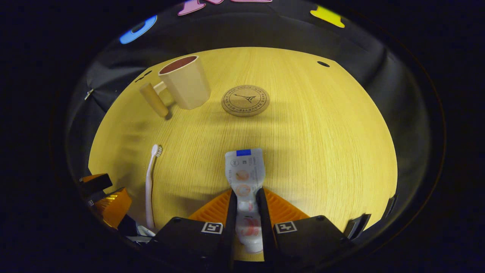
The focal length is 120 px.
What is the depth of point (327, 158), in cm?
16.0
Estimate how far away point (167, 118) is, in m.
0.230
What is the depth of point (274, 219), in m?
0.076
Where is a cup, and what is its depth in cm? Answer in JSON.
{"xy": [182, 75], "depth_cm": 15.3}
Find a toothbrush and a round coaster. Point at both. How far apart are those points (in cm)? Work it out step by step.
Toothbrush: pixel (157, 148), depth ≈ 18.6 cm
Round coaster: pixel (244, 101), depth ≈ 22.8 cm
Difference across the image ≈ 19.4 cm
Depth difference = 22.8 − 18.6 = 4.2 cm
Total distance = √(difference across the image² + depth difference²) = √(19.4² + 4.2²) = 19.8 cm
